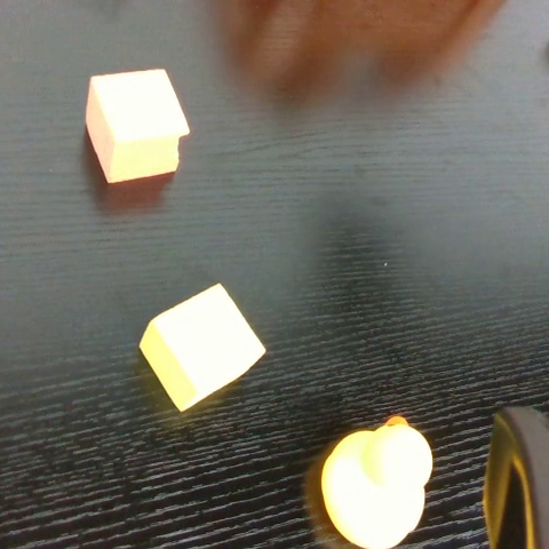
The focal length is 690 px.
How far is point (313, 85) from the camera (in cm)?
43.3
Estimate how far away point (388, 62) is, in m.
0.462
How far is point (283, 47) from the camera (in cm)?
43.9
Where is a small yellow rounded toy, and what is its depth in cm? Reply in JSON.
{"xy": [375, 486], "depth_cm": 29.9}
